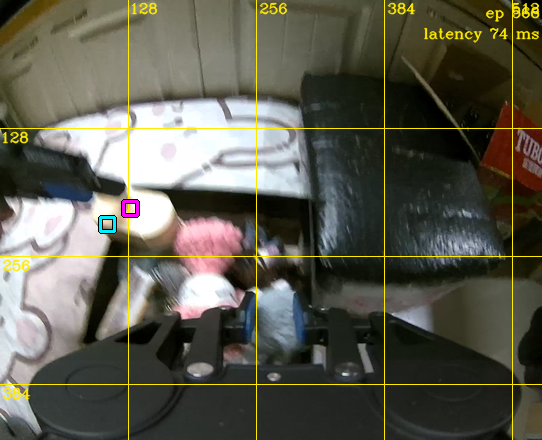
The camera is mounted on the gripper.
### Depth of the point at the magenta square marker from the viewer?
193mm or so.

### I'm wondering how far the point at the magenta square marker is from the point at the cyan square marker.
Straight line: 27mm.

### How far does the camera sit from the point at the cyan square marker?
It's about 188mm away.

